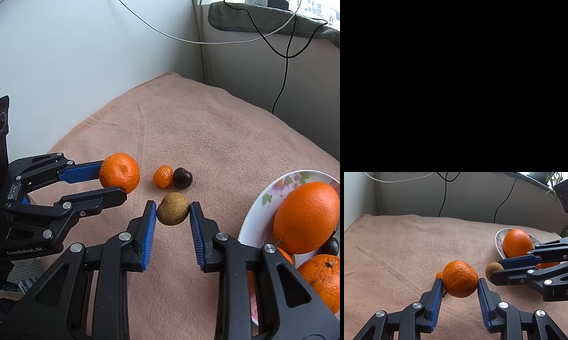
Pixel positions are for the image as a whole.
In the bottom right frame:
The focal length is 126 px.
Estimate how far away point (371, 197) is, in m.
0.335
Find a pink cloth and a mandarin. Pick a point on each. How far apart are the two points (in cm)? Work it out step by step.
Pink cloth: at (391, 260), depth ≈ 19.8 cm
Mandarin: at (460, 281), depth ≈ 10.5 cm
Difference in the image plane ≈ 12.2 cm
Depth difference = 19.8 − 10.5 = 9.3 cm
Total distance = √(difference in the image plane² + depth difference²) = √(12.2² + 9.3²) = 15.3 cm
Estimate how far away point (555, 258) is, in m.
0.130
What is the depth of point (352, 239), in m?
0.202
